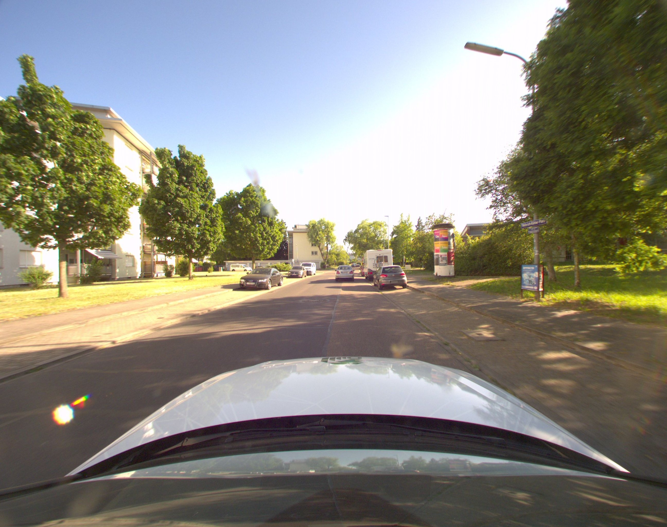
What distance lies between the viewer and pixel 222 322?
6.91 metres

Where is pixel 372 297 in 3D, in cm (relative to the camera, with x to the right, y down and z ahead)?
(166, 166, 1199)

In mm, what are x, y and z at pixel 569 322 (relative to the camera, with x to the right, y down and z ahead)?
(5234, 1341, 5643)

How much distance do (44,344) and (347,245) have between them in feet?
222

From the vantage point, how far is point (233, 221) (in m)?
30.1

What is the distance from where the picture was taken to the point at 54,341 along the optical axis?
17.3 ft

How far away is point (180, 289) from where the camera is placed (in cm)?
1386

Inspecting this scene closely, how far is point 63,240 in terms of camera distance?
10.4m

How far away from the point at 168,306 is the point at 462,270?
2071 centimetres

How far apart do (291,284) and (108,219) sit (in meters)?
11.9

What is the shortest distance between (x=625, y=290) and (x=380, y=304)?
31.8ft

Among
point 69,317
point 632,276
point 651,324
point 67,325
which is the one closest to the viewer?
point 651,324

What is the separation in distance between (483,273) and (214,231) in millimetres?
22589

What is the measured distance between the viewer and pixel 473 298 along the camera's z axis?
31.1 feet

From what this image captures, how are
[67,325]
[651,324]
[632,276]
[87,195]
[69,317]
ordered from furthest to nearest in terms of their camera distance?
1. [632,276]
2. [87,195]
3. [69,317]
4. [67,325]
5. [651,324]

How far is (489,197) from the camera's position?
1427 centimetres

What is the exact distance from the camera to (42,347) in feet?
16.2

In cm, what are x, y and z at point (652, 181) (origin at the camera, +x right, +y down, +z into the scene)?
(503, -127, 399)

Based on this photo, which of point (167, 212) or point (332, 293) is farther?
point (167, 212)

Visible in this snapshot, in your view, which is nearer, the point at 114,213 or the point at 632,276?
the point at 114,213

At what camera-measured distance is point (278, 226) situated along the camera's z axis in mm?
34996

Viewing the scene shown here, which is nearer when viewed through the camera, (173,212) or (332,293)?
(332,293)

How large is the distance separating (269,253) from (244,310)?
24.1 meters
